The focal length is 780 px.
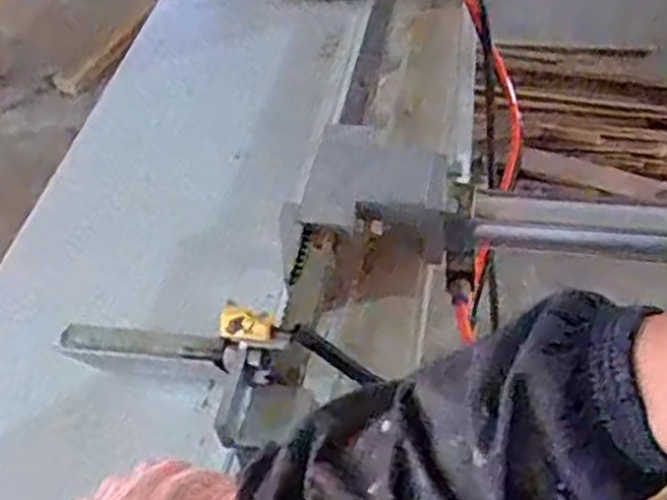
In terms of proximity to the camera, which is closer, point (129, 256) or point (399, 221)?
point (399, 221)

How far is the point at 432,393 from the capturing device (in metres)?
0.410

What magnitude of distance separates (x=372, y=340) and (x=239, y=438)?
0.594ft

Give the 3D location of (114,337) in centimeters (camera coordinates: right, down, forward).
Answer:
(-15.7, 6.4, 58.8)

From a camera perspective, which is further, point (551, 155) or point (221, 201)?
point (551, 155)

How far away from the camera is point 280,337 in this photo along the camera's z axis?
569 mm

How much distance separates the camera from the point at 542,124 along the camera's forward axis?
1848mm

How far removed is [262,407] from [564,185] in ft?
4.801

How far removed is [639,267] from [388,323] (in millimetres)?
238

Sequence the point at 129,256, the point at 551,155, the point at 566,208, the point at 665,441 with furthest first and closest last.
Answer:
the point at 551,155 > the point at 129,256 > the point at 566,208 > the point at 665,441

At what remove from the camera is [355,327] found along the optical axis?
2.258ft

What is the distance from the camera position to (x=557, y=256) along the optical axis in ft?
2.320

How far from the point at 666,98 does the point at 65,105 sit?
170.8 centimetres

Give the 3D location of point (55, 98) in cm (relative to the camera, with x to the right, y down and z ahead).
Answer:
(-80.1, -44.2, 240.1)

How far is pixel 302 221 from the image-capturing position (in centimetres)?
67.5

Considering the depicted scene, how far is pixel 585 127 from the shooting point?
1.887 m

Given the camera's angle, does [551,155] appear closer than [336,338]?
No

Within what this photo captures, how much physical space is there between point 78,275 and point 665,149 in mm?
1502

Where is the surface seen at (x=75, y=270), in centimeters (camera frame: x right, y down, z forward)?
(-24.4, 2.0, 78.3)

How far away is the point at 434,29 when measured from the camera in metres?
0.998

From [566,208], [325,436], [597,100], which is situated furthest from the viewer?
[597,100]

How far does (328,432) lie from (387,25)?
61.3 cm

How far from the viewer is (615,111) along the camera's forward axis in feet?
6.526
